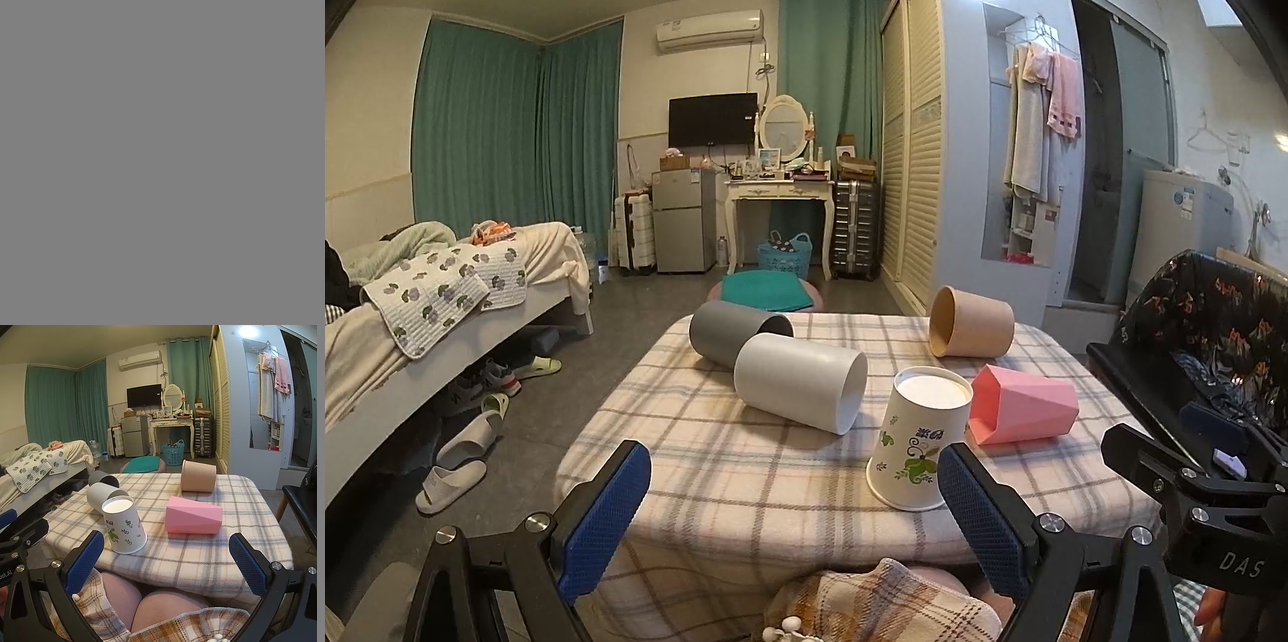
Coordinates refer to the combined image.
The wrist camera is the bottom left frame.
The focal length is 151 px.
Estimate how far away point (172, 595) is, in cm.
18.8
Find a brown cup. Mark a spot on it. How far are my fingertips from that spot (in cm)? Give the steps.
Where the fingertips would meet: at (168, 530), depth ≈ 12.9 cm
Brown cup: at (199, 476), depth ≈ 37.2 cm
Forward = object depth - fingertip depth = 37.2 - 12.9 = 24.3 cm
Right of the fingertips ≈ 7.9 cm
Down from the fingertips ≈ -6.8 cm
Distance = √(forward² + right² + down²) = √(24.3² + 7.9² + (-6.8)²) = 26.4 cm
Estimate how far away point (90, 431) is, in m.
3.222
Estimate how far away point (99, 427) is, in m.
3.138
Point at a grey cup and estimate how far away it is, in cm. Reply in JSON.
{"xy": [101, 478], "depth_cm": 38.1}
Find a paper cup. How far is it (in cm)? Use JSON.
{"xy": [125, 525], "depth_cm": 21.7}
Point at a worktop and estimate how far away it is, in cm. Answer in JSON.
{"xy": [204, 552], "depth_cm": 22.8}
